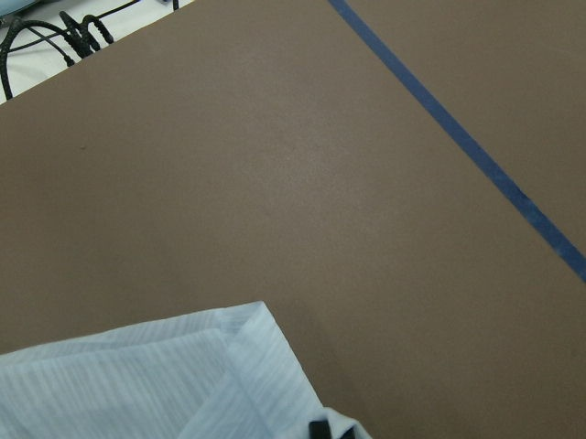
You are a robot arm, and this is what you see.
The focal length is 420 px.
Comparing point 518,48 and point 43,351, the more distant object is point 518,48.
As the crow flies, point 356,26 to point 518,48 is 112 millimetres.
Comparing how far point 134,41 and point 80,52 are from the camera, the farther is point 80,52.
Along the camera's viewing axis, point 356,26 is 312 millimetres out.
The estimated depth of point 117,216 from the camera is 276 millimetres.
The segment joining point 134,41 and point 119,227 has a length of 160 millimetres.
